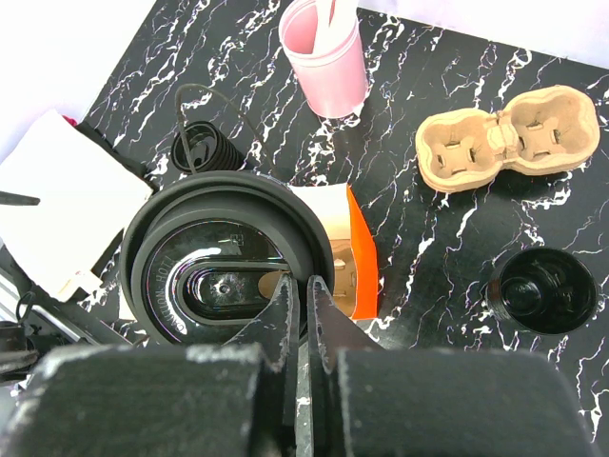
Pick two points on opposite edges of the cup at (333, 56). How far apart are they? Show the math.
Physical span ≈ 10.3 cm
Edge pixels: (291, 63), (361, 52)
Apparent span = √((361 − 291)² + (63 − 52)²) = 71 px
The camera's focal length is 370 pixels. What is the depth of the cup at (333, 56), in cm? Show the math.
Depth = focal length × physical span / apparent span = 370 × 10.3 / 71 = 53.7 cm
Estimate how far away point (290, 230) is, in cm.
14.2
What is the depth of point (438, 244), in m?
0.535
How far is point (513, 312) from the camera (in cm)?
45.8
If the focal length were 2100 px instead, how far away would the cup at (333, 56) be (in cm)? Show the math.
Depth = focal length × physical span / apparent span = 2100 × 10.3 / 71 = 304.6 cm
